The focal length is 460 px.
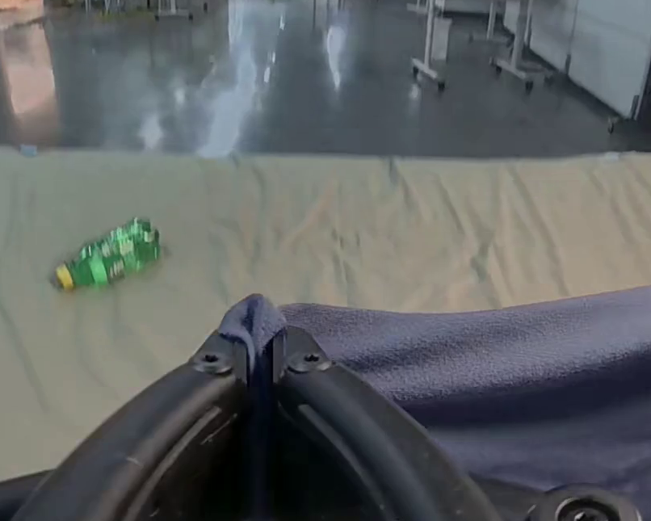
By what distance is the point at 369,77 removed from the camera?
3.038m

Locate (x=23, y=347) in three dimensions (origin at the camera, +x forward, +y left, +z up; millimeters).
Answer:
(489, 360, -130)

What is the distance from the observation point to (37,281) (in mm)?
581

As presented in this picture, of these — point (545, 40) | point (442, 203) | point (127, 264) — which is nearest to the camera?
point (127, 264)

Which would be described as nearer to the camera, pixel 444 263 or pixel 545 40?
pixel 444 263

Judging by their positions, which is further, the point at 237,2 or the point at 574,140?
the point at 237,2

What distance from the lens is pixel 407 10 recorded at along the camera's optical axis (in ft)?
16.953

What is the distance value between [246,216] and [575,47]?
3388mm

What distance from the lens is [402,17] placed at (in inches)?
189.68

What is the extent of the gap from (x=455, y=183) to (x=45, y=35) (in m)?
4.841

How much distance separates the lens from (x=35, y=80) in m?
2.749

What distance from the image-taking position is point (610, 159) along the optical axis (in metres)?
1.010

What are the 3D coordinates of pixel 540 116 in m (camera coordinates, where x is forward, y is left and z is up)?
(2.567, -1.349, 0.798)

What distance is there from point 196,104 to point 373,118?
1.042 metres

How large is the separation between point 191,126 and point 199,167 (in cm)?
151.7

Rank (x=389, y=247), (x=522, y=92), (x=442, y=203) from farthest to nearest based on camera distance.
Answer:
(x=522, y=92)
(x=442, y=203)
(x=389, y=247)

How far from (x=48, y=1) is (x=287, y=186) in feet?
22.343

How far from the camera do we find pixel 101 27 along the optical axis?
13.466 ft

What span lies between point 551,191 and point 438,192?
25.3 cm

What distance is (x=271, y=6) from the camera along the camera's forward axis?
16.648ft

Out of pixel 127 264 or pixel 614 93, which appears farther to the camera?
pixel 614 93

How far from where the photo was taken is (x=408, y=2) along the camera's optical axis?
5625mm

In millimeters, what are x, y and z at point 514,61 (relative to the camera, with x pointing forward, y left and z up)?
(3228, -1549, 1461)
